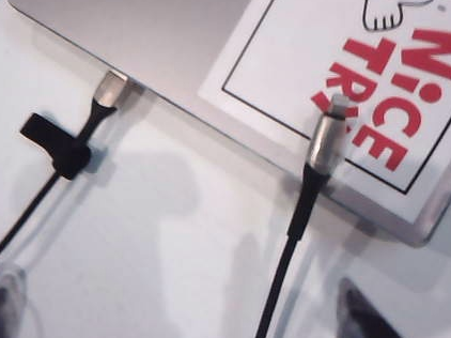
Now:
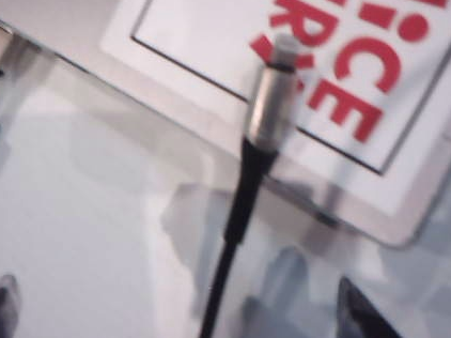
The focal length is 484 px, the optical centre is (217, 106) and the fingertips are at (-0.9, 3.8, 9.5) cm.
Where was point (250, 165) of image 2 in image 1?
[309, 184]
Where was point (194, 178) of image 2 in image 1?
[263, 194]
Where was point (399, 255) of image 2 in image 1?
[417, 253]
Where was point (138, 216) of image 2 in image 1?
[216, 222]
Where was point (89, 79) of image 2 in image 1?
[184, 117]
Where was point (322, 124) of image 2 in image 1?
[363, 157]
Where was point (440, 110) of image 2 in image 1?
[449, 151]
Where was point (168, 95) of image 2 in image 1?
[248, 131]
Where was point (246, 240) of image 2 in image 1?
[302, 242]
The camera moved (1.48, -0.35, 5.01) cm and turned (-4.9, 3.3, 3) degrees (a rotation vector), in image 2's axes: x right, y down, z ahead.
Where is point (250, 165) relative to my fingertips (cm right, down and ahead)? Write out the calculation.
In image 1: (309, 184)
Lens distortion: small
With the camera's turn undone = (309, 184) rotated by (4.9, -3.3, -3) degrees = (282, 137)
Parallax in x = 282 − 250 = 32 px
Pixels from centre = 282 − 217 = 65 px
Depth = (focal length × move right − pixels from centre × move ahead) ÷ parallax = (484 × 1.48 − 65 × 5.01) ÷ 32 = (716.32 − 325.65) ÷ 32 = 390.67 ÷ 32 = 12.2 cm
Right of the camera = (x − centre x) × depth ÷ focal length = (250 − 217) × 12.2 ÷ 484 = 0.8 cm
Down from the camera = (y − centre y) × depth ÷ focal length = (165 − 106) × 12.2 ÷ 484 = 1.5 cm
From the fingertips = (right, down, depth) − fingertips = (0.8, 1.5, 12.2) − (-0.9, 3.8, 9.5) = (1.7, -2.3, 2.7) cm
Would closing now pinch that exact spot? no
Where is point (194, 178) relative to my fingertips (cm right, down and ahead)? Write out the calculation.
In image 1: (263, 194)
Lens distortion: small
With the camera's turn undone = (263, 194) rotated by (4.9, -3.3, -3) degrees = (238, 150)
Parallax in x = 238 − 194 = 44 px
Pixels from centre = 238 − 217 = 21 px
Depth = (focal length × move right − pixels from centre × move ahead) ÷ parallax = (484 × 1.48 − 21 × 5.01) ÷ 44 = (716.32 − 105.21) ÷ 44 = 611.11 ÷ 44 = 13.9 cm
Right of the camera = (x − centre x) × depth ÷ focal length = (194 − 217) × 13.9 ÷ 484 = -0.7 cm
Down from the camera = (y − centre y) × depth ÷ focal length = (178 − 106) × 13.9 ÷ 484 = 2.1 cm
From the fingertips = (right, down, depth) − fingertips = (-0.7, 2.1, 13.9) − (-0.9, 3.8, 9.5) = (0.2, -1.7, 4.4) cm
Would closing now pinch that exact spot? no
